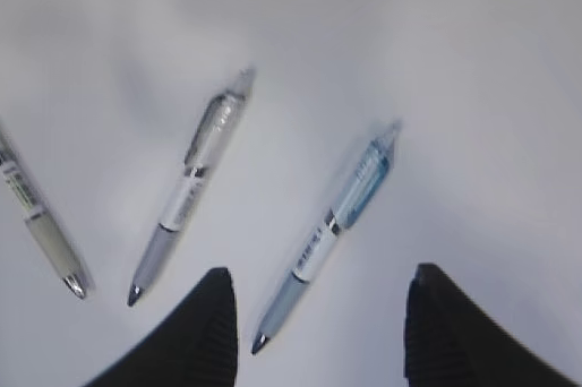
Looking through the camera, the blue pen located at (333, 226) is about 286 millimeters away.
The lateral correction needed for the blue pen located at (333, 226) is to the right.
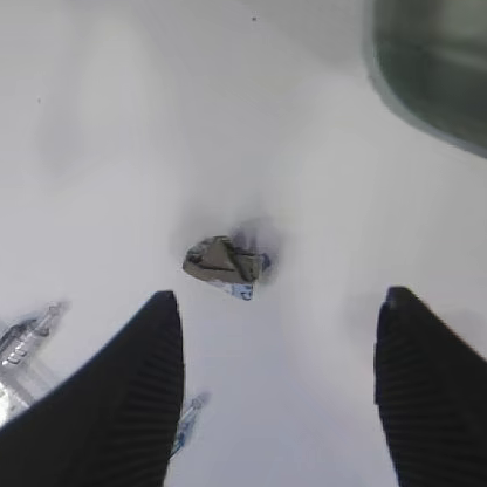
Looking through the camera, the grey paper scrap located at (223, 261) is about 253 millimeters away.
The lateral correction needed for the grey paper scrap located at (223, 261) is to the left.
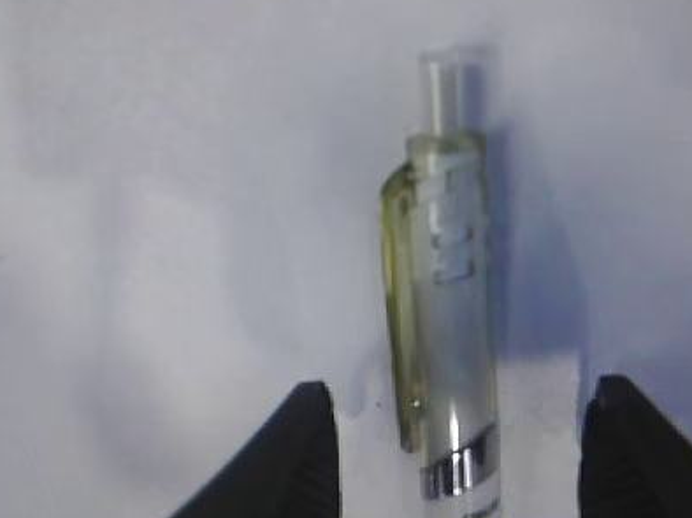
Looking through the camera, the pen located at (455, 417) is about 122 millimeters away.
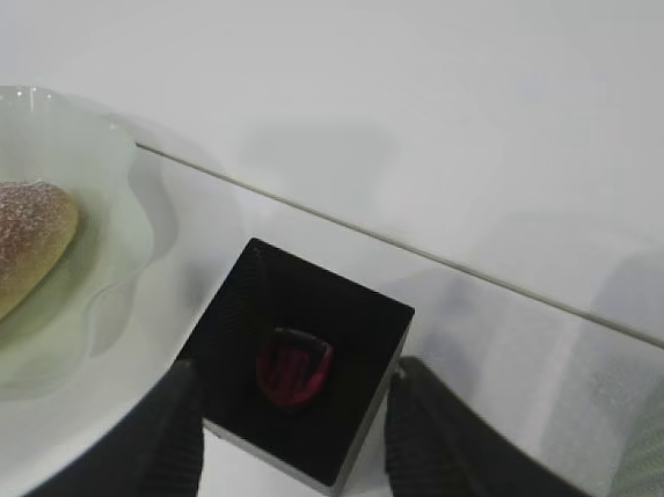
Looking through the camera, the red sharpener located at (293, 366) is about 298 millimeters away.
